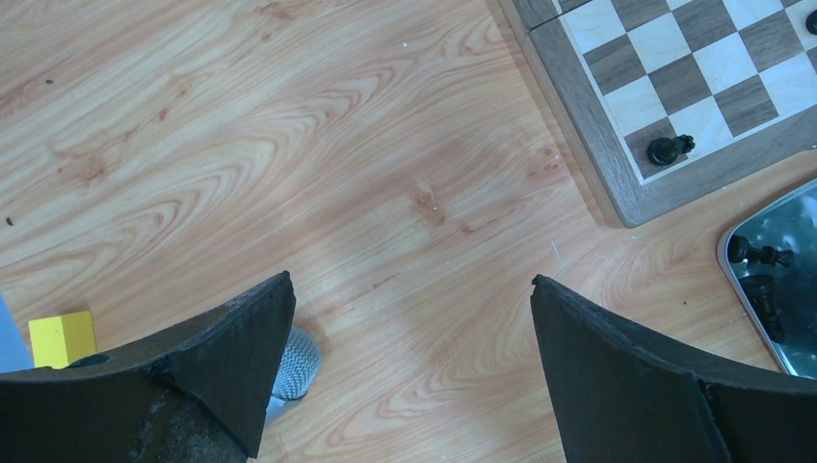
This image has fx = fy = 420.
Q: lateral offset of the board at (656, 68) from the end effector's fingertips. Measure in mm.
right by 154 mm
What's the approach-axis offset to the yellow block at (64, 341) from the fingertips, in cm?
4.3 cm
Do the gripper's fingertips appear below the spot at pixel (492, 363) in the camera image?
no
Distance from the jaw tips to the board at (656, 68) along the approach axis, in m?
0.169 m
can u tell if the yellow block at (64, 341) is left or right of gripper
left
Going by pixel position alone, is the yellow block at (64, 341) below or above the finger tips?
below
